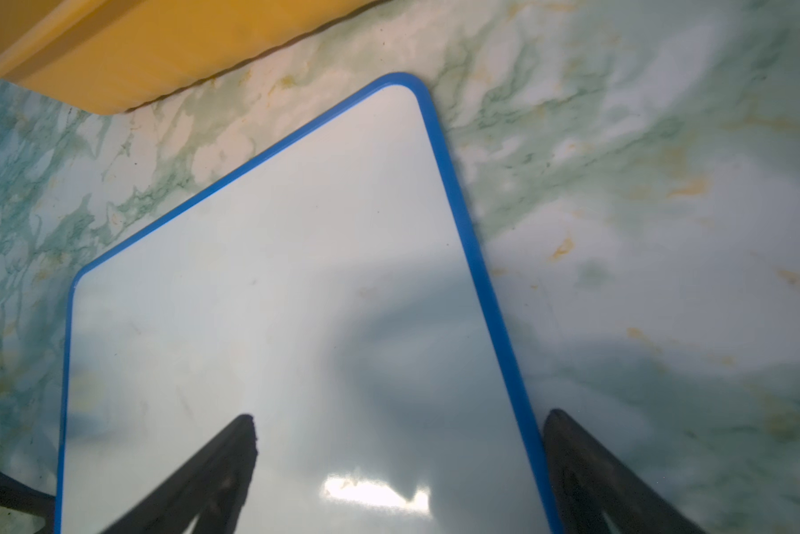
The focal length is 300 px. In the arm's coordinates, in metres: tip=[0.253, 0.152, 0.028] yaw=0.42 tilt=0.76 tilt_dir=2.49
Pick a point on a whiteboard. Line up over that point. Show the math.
Whiteboard: pixel (298, 303)
Going straight down, the gripper lands at: (413, 412)
Gap right in the image ~ -0.059 m
Gap up in the image ~ 0.040 m
Image right, in the arm's axes = (cos(yaw), sin(yaw)) = (cos(0.42), sin(0.42)) = (0.913, 0.408)
Image up, in the arm's axes = (-sin(yaw), cos(yaw)) = (-0.408, 0.913)
Move = gap right * image right + gap up * image up = -0.059 * (0.913, 0.408) + 0.040 * (-0.408, 0.913) = (-0.070, 0.012) m
Target = tip + move = (0.253, 0.152) + (-0.070, 0.012) = (0.183, 0.164) m
Length of the move = sqrt((-0.070)**2 + 0.012**2) = 0.071 m
Already lined up (within 0.02 m)? 0.071 >= 0.02, so no
